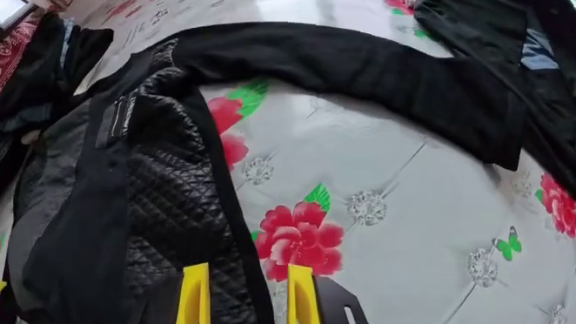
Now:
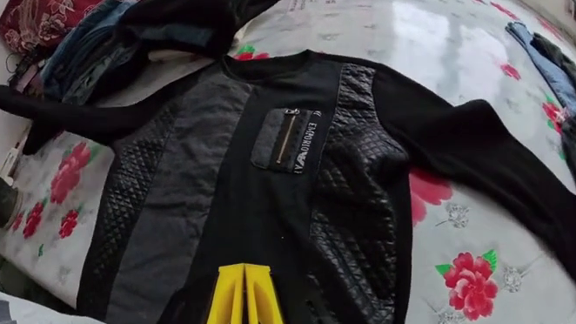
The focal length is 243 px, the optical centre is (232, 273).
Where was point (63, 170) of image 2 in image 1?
out of view
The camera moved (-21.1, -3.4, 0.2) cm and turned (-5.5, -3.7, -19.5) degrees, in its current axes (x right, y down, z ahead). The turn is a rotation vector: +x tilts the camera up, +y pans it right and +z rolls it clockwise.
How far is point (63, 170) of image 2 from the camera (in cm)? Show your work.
In image 1: out of view, so can't triangulate
Depth ≈ 61.9 cm
